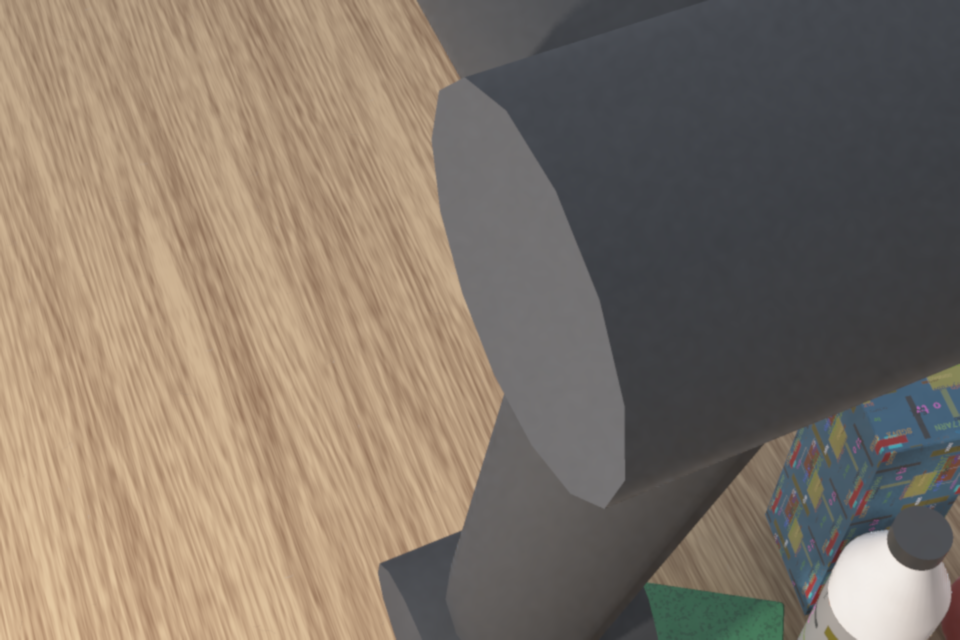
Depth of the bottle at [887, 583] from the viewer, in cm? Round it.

73 centimeters

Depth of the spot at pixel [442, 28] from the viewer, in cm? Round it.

37 centimeters

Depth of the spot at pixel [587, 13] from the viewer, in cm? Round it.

32 centimeters

